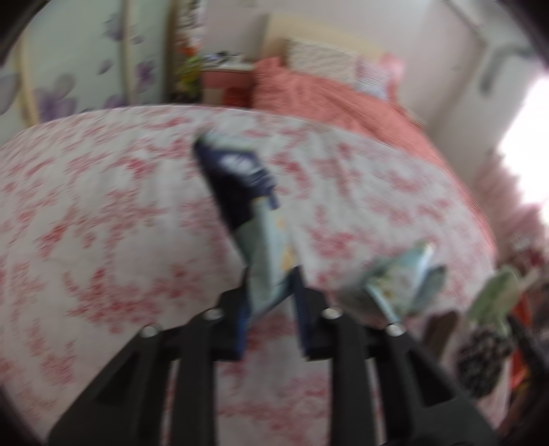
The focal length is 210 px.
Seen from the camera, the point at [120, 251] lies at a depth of 125 millimeters.
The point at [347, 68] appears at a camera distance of 1452 millimeters.
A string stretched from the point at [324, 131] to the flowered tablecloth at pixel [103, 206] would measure 293 millimeters.
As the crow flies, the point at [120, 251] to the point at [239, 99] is 1647 millimeters.
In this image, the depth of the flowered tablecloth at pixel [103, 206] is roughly 142 millimeters.
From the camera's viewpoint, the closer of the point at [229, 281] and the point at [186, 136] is the point at [229, 281].
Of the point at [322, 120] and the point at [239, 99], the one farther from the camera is the point at [239, 99].
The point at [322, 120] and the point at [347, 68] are 1162 millimeters apart.
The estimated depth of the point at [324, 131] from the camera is 284 millimeters.
